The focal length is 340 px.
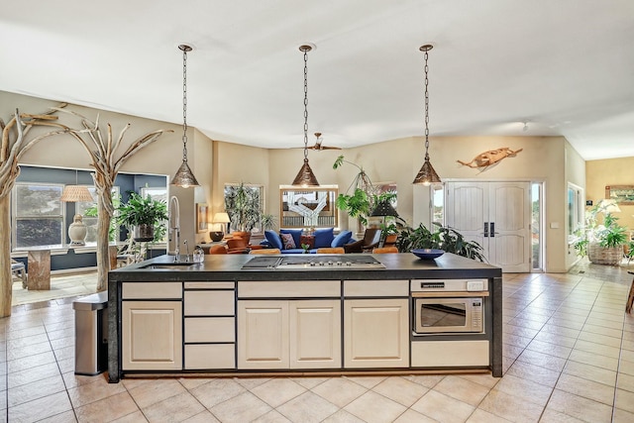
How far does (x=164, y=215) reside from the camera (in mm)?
5613

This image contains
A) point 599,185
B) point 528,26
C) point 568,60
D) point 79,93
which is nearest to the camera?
point 528,26

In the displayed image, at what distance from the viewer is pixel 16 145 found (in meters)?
4.48

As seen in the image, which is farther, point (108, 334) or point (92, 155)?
point (92, 155)

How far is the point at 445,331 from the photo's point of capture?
8.79 ft

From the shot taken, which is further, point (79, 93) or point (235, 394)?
point (79, 93)

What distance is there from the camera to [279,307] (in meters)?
2.67

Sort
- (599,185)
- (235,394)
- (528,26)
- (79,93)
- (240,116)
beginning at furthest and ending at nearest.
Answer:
1. (599,185)
2. (240,116)
3. (79,93)
4. (528,26)
5. (235,394)

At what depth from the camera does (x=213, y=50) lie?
3365 mm

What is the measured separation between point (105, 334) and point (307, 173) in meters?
2.30

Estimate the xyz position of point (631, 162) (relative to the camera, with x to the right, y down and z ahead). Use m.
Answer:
(8.53, -1.32, 9.10)

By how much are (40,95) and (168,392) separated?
4798 mm

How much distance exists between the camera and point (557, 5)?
2607mm

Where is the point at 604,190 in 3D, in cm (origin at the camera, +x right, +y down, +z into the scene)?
(805, -58, 938)

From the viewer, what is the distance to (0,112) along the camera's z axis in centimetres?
460

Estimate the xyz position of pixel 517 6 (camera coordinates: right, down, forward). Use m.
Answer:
(1.57, -1.60, 2.62)

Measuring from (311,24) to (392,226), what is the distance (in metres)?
4.63

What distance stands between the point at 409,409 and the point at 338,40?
3.12 metres

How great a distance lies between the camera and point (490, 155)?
683 centimetres

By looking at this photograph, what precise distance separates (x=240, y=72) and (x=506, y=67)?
303 cm

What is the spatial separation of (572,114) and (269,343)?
588 centimetres

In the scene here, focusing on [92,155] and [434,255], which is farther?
[92,155]

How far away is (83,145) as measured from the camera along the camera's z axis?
211 inches
